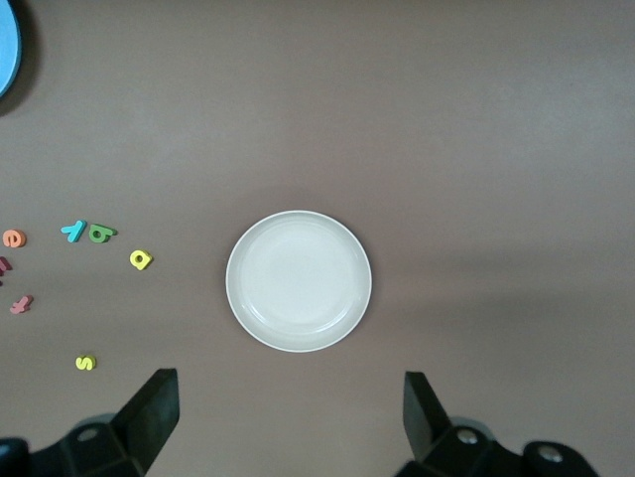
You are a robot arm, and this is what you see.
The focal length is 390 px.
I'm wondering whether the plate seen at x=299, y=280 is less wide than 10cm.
No
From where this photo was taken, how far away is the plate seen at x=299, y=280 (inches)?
21.3in
